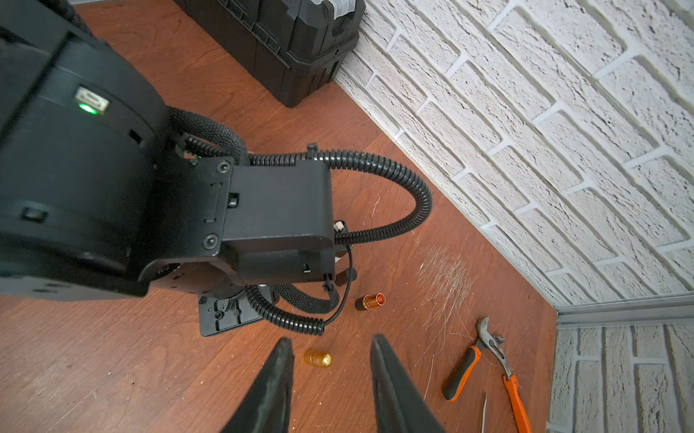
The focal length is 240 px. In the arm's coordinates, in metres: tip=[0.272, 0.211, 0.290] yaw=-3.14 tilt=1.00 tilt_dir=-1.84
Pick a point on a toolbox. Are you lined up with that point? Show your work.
Toolbox: at (290, 39)
Spot straight below the gripper: (255, 348)
Offset right in the image ≈ -0.027 m (measured in the arm's xy plane; from this camera angle, the point appears right of the landing spot)
Offset up in the image ≈ 0.422 m
Image right, in the arm's axes = (cos(yaw), sin(yaw)) = (cos(-3.14), sin(-3.14)) = (-1.000, -0.002)
Image up, in the arm's axes = (-sin(yaw), cos(yaw)) = (0.002, -1.000)
Move = offset right · image right + offset up · image up = -0.027 · (-1.000, -0.002) + 0.422 · (0.002, -1.000) = (0.028, -0.422) m
New position = tip + move = (0.272, 0.211) + (0.028, -0.422) = (0.300, -0.211) m
Distance to move = √(0.028² + (-0.422)²) = 0.423 m
Lined up (within 0.02 m)? 0.423 ≥ 0.02, so no
